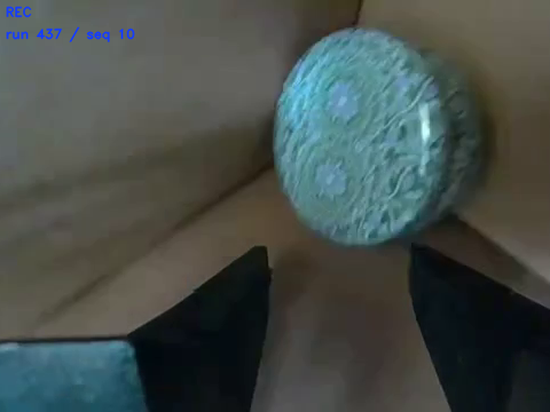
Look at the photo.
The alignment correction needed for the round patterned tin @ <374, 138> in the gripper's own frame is 0.8 centimetres to the right and 3.6 centimetres up.
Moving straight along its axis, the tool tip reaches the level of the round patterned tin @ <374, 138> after 1.3 centimetres.
